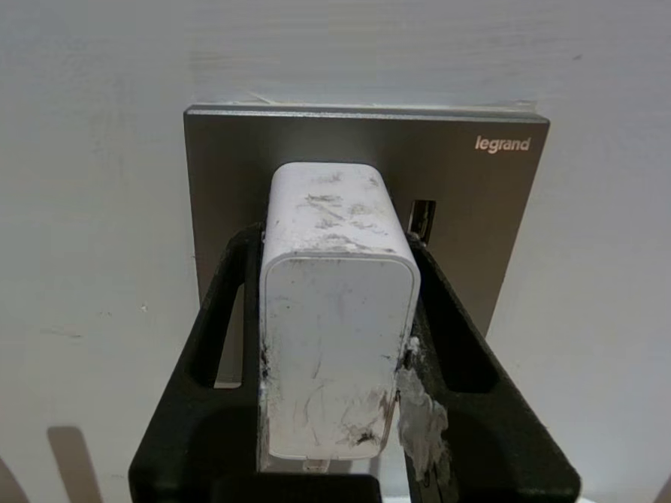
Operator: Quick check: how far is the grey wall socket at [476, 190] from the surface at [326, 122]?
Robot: 4.4 cm
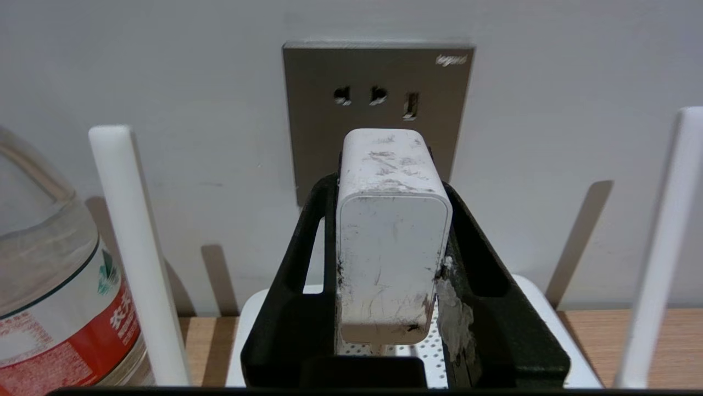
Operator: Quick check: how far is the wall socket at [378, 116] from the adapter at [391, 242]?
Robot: 10.5 cm
